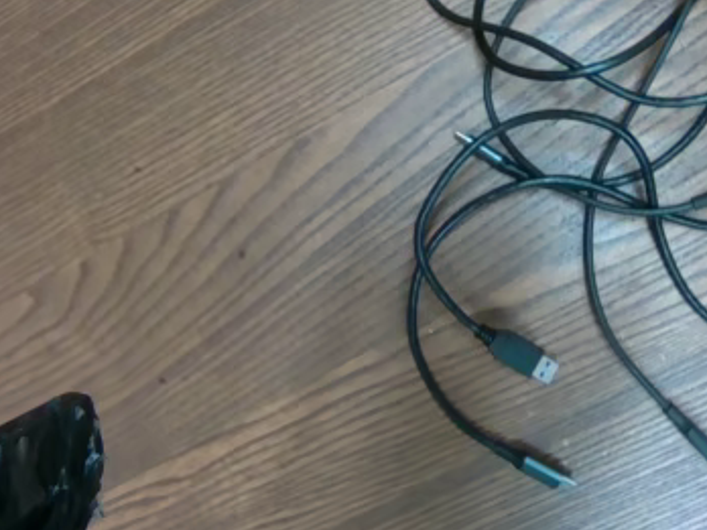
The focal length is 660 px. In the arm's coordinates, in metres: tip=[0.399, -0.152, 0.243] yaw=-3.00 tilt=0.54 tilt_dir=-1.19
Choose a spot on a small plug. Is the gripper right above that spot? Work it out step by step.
Small plug: pixel (517, 352)
Where the gripper would land: (493, 298)
Gap right in the image ~ 0.013 m
Gap up in the image ~ -0.025 m
Image right, in the arm's axes = (cos(yaw), sin(yaw)) = (cos(-3.00), sin(-3.00)) = (-0.990, -0.141)
Image up, in the arm's axes = (-sin(yaw), cos(yaw)) = (0.141, -0.990)
Move = gap right * image right + gap up * image up = 0.013 * (-0.990, -0.141) + (-0.025) * (0.141, -0.990) = (-0.016, 0.023) m
Goal = tip + move = (0.399, -0.152) + (-0.016, 0.023) = (0.383, -0.129) m
Distance to move = sqrt((-0.016)**2 + 0.023**2) = 0.028 m
Lined up (within 0.02 m)? 0.028 >= 0.02, so no
